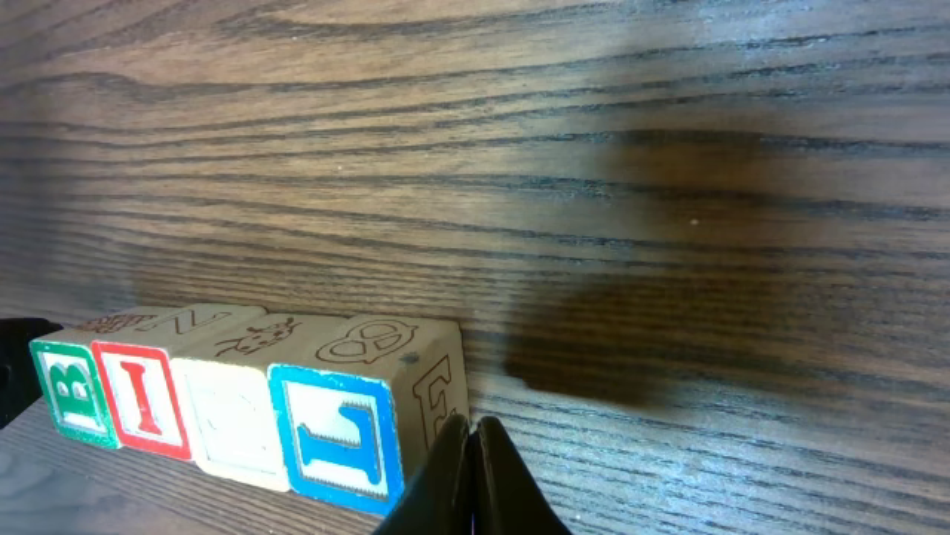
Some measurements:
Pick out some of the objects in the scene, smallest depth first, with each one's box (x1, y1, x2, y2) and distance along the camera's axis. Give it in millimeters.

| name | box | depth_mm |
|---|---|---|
| wooden alphabet block | [269, 317, 469, 514] | 89 |
| wooden alphabet block | [171, 314, 346, 492] | 103 |
| wooden alphabet block | [91, 305, 266, 461] | 115 |
| wooden alphabet block | [30, 306, 174, 449] | 126 |

